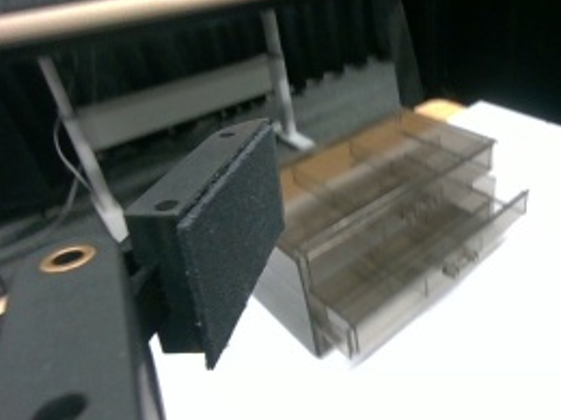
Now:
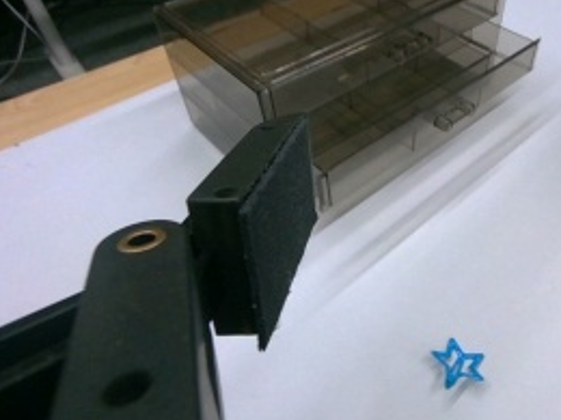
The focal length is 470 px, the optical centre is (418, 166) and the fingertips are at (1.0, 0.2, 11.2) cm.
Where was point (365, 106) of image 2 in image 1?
[383, 256]
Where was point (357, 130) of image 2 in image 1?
[378, 279]
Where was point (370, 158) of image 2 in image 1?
[390, 304]
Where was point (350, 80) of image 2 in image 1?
[371, 238]
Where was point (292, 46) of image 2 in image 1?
[320, 209]
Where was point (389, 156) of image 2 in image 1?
[406, 301]
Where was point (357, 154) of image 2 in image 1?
[381, 305]
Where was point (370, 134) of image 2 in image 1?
[390, 285]
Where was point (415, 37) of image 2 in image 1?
[423, 199]
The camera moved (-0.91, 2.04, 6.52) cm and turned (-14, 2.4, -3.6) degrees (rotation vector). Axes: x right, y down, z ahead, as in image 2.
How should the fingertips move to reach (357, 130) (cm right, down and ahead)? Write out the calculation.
In image 1: (378, 279)
Lens distortion: small
Without the rotation = (378, 279) rotated by (14, -2.4, 3.6) degrees = (356, 159)
Shift in y = 159 - 130 = 29 px
Pixels from centre = 159 - 166 = -7 px
Depth = (focal length * move down - pixels from centre * move ahead) / shift = (470 * 2.04 - (-7) * 6.52) / 29 = (958.8 - (-45.64)) / 29 = 1004.44 / 29 = 34.6 cm
Right of the camera = (x - centre x) * depth / focal length = (357 - 418) * 34.6 / 470 = -4.5 cm
Down from the camera = (y - centre y) * depth / focal length = (130 - 166) * 34.6 / 470 = -2.7 cm
Offset = (right, down, depth) - fingertips = (-4.5, -2.7, 34.6) - (1.0, 0.2, 11.2) = (-5.5, -2.9, 23.4) cm
Is that point where the fingertips would close? no
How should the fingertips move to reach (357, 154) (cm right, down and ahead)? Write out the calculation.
In image 1: (381, 305)
Lens distortion: small
Without the rotation = (381, 305) rotated by (14, -2.4, 3.6) degrees = (358, 184)
Shift in y = 184 - 154 = 30 px
Pixels from centre = 184 - 166 = 18 px
Depth = (focal length * move down - pixels from centre * move ahead) / shift = (470 * 2.04 - 18 * 6.52) / 30 = (958.8 - 117.36) / 30 = 841.44 / 30 = 28.0 cm
Right of the camera = (x - centre x) * depth / focal length = (357 - 418) * 28.0 / 470 = -3.6 cm
Down from the camera = (y - centre y) * depth / focal length = (154 - 166) * 28.0 / 470 = -0.7 cm
Offset = (right, down, depth) - fingertips = (-3.6, -0.7, 28.0) - (1.0, 0.2, 11.2) = (-4.6, -0.9, 16.8) cm
Is that point where the fingertips would close? no
